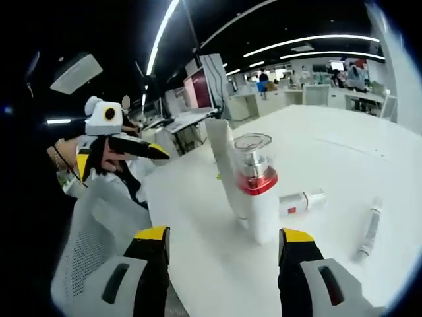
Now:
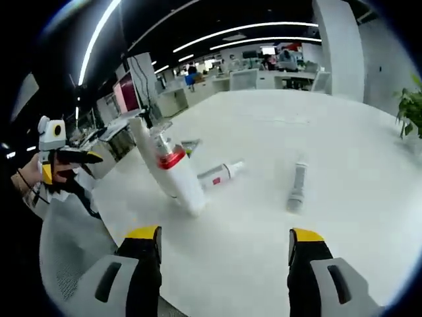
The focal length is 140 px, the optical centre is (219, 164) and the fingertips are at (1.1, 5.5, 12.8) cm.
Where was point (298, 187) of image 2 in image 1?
[369, 237]
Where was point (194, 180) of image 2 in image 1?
[274, 209]
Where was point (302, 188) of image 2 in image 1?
[373, 239]
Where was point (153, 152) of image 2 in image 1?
[237, 168]
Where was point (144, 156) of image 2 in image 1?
[220, 167]
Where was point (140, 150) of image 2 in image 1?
[217, 159]
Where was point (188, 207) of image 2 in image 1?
[257, 234]
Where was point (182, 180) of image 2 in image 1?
[263, 208]
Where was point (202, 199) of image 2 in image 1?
[274, 230]
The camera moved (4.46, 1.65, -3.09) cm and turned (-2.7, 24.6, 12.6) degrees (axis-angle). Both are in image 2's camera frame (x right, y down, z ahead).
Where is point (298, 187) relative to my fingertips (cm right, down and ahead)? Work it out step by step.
Same point in image 1: (369, 237)
Lens distortion: too large to triangulate
Depth ≈ 22.0 cm
Right of the camera ≈ 14.0 cm
Down from the camera ≈ 4.1 cm
From the fingertips = (right, down, depth) - fingertips = (14.0, 4.1, 22.0) - (1.1, 5.5, 12.8) = (12.9, -1.4, 9.2) cm
Is that point where the fingertips would close? no
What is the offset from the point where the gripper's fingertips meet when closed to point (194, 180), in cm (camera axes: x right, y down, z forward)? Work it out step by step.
Same point in image 1: (274, 209)
Lens distortion: too large to triangulate
Depth ≈ 20.2 cm
Right of the camera = (x - centre x) × depth / focal length = (194 - 219) × 20.2 / 140 = -3.6 cm
Down from the camera = (y - centre y) × depth / focal length = (180 - 164) × 20.2 / 140 = 2.3 cm
From the fingertips = (right, down, depth) - fingertips = (-3.6, 2.3, 20.2) - (1.1, 5.5, 12.8) = (-4.7, -3.2, 7.4) cm
Is that point where the fingertips would close? no
